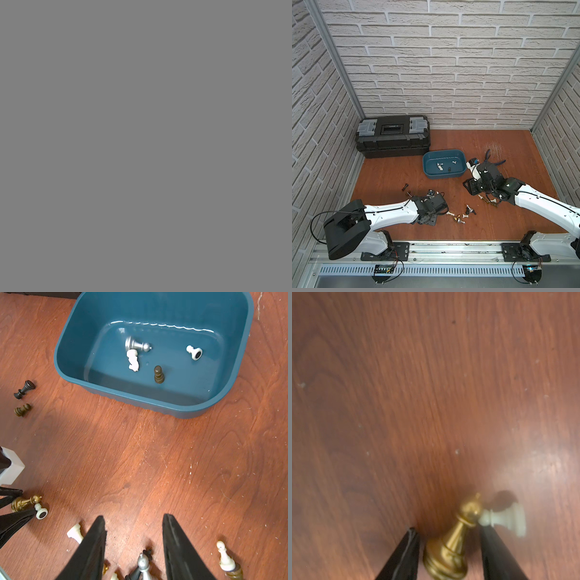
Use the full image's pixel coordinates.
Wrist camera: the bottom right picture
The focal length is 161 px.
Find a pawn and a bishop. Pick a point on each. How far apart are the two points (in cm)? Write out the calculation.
Pawn: at (503, 520), depth: about 10.1 cm
Bishop: at (453, 546), depth: about 9.0 cm
Difference across the image: about 3.3 cm
Depth difference = 10.1 - 9.0 = 1.1 cm
Straight-line distance = sqrt(difference across the image^2 + depth difference^2) = sqrt(3.3^2 + 1.1^2) = 3.5 cm
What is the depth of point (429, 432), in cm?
9.3
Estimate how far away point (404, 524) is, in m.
0.104
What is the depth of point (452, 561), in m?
0.089
